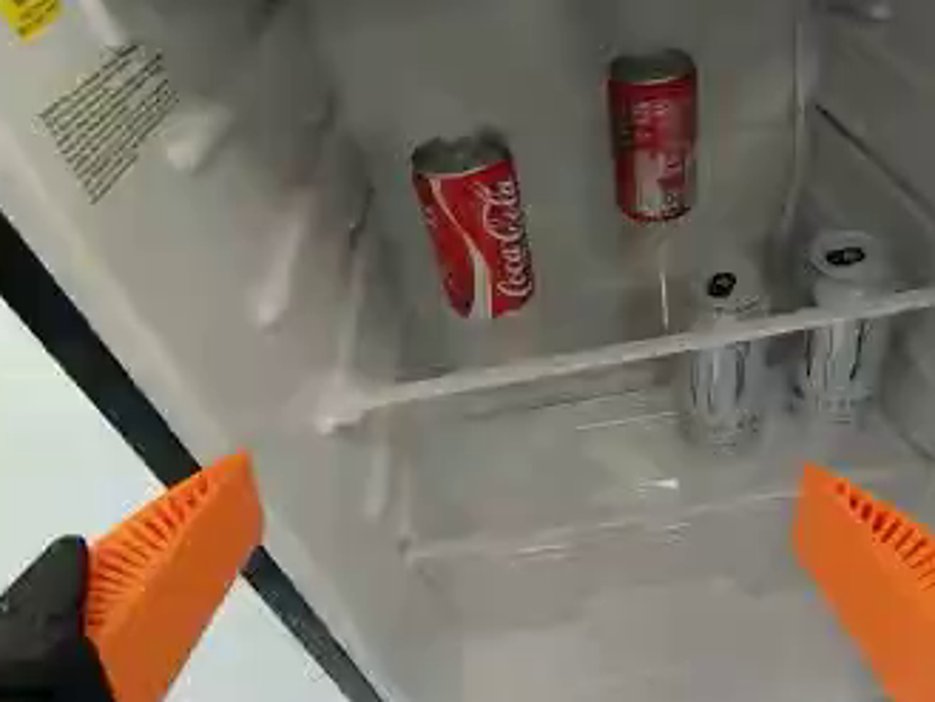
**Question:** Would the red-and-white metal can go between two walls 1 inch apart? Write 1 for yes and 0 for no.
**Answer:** 0

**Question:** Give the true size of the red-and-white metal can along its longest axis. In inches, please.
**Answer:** 4.3

